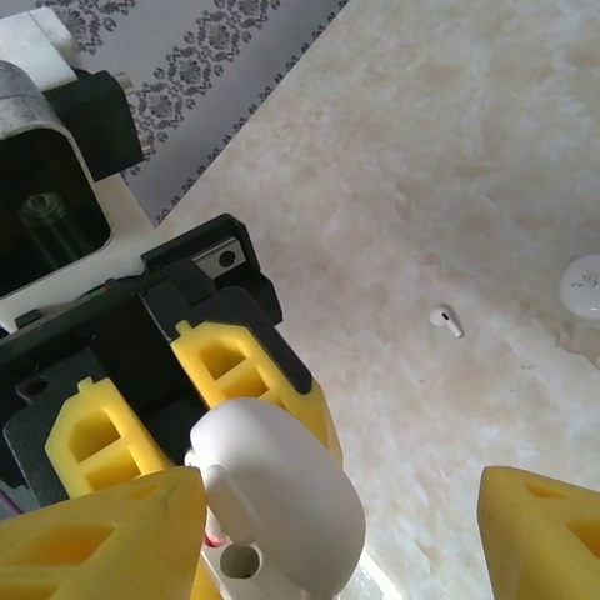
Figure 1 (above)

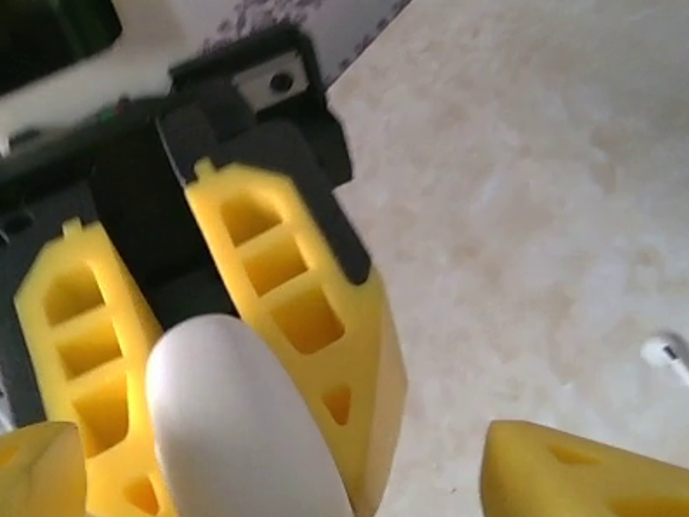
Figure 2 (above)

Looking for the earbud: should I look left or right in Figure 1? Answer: right
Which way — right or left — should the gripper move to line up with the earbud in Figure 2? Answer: right
